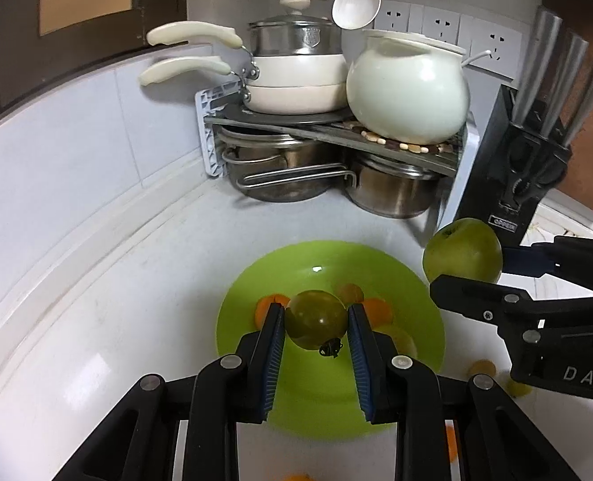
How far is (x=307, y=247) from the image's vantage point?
321 mm

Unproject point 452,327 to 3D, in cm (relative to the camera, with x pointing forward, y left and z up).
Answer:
(25.2, -16.8, -9.5)

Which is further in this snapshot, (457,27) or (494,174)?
(457,27)

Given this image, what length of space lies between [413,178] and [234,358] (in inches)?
12.71

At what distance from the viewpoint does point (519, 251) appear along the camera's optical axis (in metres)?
0.12

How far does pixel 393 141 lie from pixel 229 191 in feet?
0.92

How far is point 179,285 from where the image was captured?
0.998 feet

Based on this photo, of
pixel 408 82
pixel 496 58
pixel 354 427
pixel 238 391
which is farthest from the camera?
pixel 496 58

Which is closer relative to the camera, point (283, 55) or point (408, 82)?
point (408, 82)

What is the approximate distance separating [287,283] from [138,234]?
25.3cm

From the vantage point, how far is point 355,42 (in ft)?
1.26

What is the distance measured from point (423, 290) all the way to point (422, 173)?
15.5 centimetres

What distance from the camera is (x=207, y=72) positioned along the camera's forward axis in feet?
1.27

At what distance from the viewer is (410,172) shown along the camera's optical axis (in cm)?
32.4

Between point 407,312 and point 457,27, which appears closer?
point 407,312

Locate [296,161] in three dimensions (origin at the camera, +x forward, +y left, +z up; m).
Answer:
(0.366, 0.001, 0.109)

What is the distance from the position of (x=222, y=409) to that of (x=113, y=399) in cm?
23.9

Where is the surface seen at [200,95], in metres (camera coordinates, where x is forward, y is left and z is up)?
(0.363, 0.152, 0.224)

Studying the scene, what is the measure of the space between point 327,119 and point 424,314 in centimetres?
26.3

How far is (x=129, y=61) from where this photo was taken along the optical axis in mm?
269

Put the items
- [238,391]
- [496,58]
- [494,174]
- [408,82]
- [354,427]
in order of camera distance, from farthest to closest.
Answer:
[496,58] > [494,174] > [408,82] > [354,427] > [238,391]

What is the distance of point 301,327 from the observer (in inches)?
4.32

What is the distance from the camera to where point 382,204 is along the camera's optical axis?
1.248 ft
